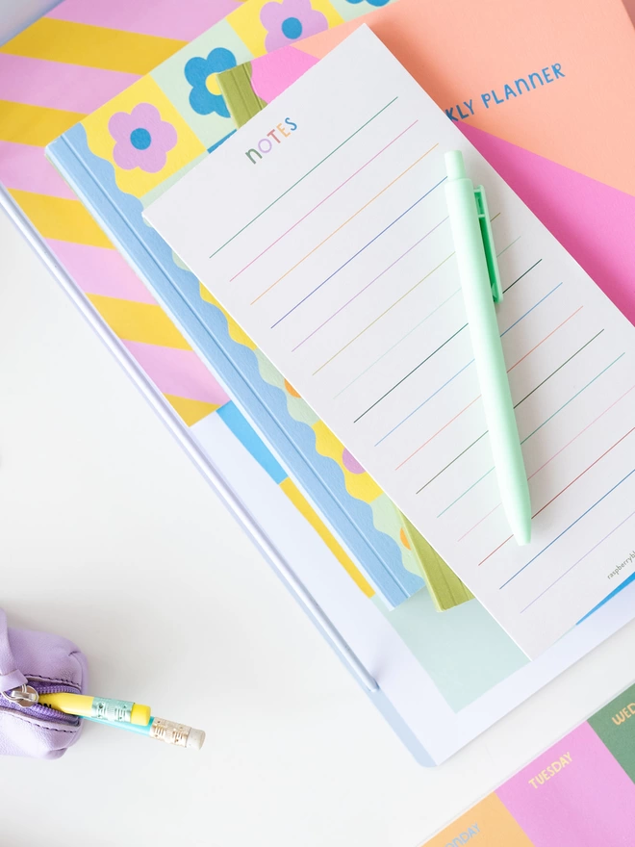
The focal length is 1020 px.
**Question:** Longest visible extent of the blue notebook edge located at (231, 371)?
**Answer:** Approx. 8.5 inches.

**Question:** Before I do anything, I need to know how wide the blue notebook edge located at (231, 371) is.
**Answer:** Approx. 0.6 inches.

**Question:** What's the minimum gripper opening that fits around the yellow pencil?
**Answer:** Approx. 0.3 inches.

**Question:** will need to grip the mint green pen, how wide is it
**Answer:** Approx. 0.4 inches.

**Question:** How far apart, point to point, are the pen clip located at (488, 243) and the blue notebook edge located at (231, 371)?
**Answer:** Approx. 4.1 inches.

